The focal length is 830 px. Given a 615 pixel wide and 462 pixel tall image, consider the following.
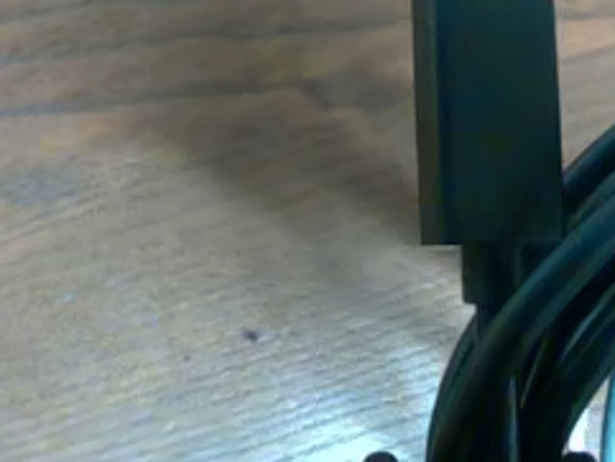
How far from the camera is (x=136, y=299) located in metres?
0.225

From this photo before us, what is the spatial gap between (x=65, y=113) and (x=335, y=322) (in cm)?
8.7

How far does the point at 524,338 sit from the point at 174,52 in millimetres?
160

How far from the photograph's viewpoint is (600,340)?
0.297 feet

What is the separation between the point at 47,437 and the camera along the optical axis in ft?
0.738

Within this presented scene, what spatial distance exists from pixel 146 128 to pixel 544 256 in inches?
6.00

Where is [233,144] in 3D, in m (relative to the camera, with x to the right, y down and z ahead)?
(-0.018, -0.023, 0.225)

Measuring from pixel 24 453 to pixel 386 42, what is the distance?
139mm

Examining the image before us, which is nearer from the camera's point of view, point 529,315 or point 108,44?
point 529,315

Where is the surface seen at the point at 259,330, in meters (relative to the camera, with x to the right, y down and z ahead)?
(-0.011, 0.026, 0.224)

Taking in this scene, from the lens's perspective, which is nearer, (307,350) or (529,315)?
(529,315)

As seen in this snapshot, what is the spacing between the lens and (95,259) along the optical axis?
22.6 centimetres

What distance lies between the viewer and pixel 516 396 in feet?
0.294

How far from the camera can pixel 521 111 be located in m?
0.094

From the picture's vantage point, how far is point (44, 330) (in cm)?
22.6

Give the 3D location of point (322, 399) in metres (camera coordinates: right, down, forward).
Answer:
(0.005, 0.044, 0.222)

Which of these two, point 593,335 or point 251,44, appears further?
point 251,44

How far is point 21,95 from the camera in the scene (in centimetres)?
22.7

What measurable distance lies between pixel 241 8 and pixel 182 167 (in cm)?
4.4

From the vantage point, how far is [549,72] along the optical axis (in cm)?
9.5
